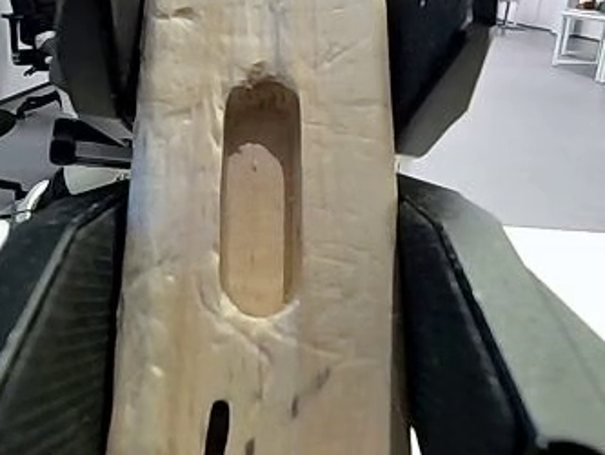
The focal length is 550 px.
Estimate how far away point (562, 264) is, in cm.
64.5
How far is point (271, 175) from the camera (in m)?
0.084
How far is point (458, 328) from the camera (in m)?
0.060
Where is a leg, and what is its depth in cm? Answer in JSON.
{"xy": [262, 193], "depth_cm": 8.2}
